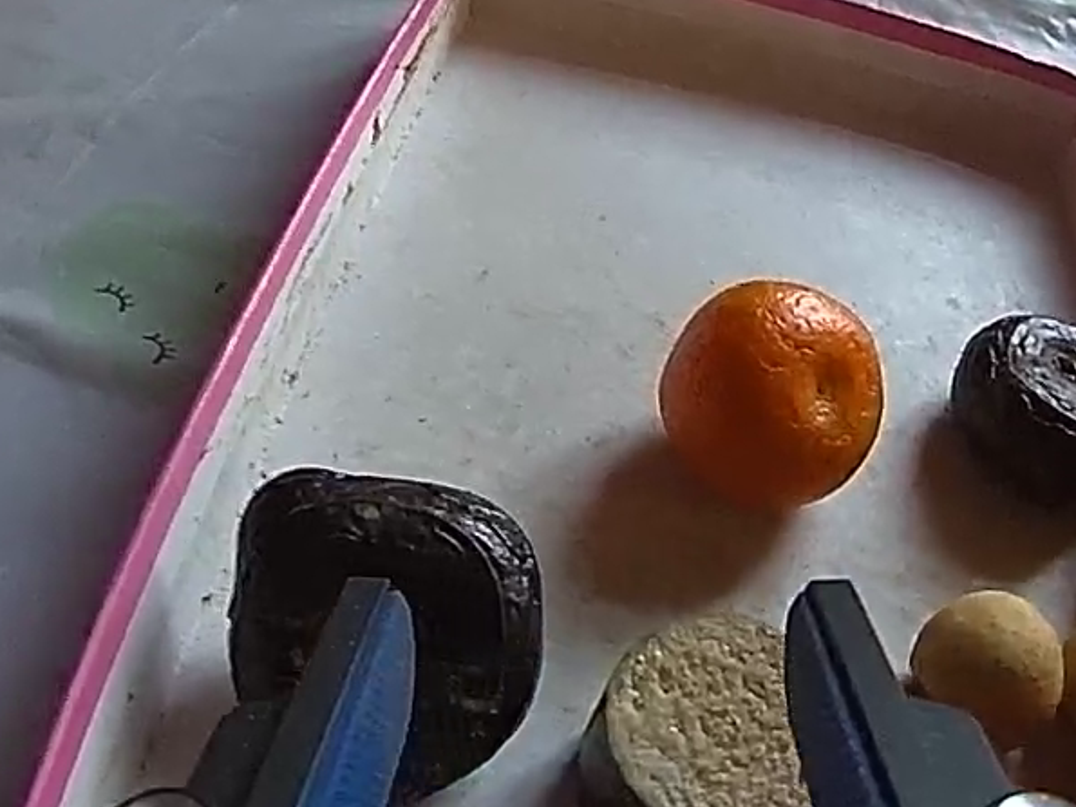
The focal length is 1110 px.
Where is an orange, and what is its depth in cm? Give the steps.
Location: (776, 366)
Edge pixels: (723, 495), (824, 292)
Span in the image = √((824 - 723)² + (495 - 292)²) = 227 px
Real span ≈ 4.0 cm
Depth = focal length × real span / span in the image = 1110 × 4.0 / 227 = 19.6 cm
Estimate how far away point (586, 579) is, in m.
0.188
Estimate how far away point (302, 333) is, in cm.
20.9
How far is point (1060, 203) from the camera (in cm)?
29.6
